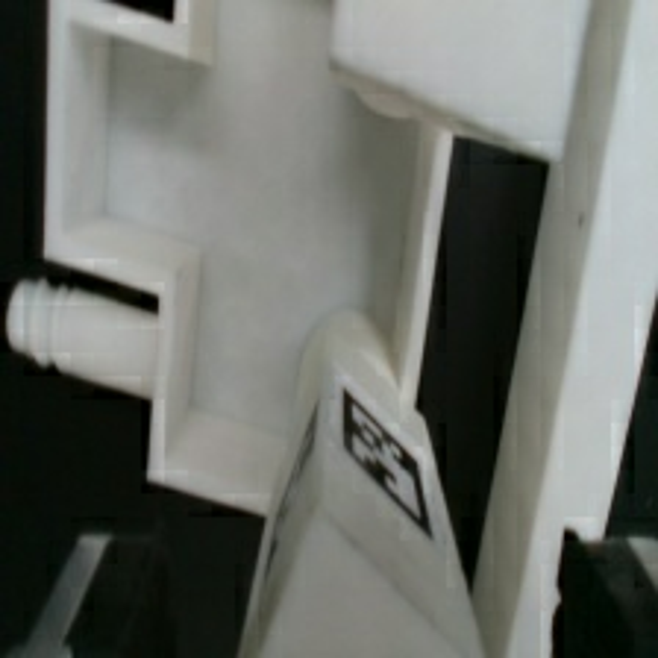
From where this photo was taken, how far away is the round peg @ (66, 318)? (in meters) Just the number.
0.14
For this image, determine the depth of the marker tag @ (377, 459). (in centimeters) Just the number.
10
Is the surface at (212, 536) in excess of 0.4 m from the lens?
no
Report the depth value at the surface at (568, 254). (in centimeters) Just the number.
13
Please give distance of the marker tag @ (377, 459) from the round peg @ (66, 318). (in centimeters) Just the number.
10
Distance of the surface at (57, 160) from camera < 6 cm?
no
